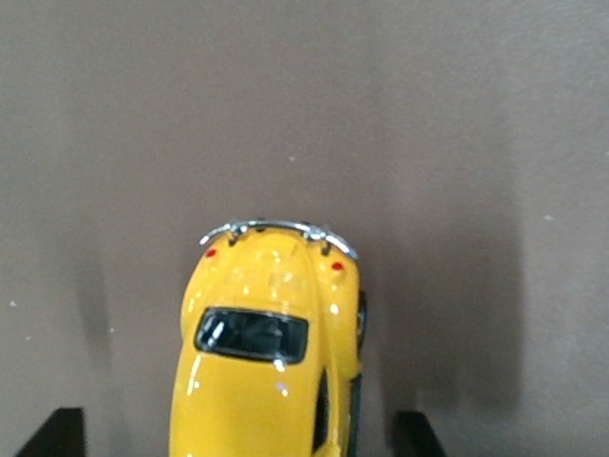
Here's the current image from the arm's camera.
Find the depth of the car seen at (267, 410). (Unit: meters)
0.126m.
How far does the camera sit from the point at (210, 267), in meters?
0.139m.
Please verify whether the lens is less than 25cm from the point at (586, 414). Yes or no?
Yes.
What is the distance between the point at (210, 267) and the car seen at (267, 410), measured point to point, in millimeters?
37mm.
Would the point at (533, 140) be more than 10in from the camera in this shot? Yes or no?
No.
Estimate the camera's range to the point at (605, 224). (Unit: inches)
5.1in.
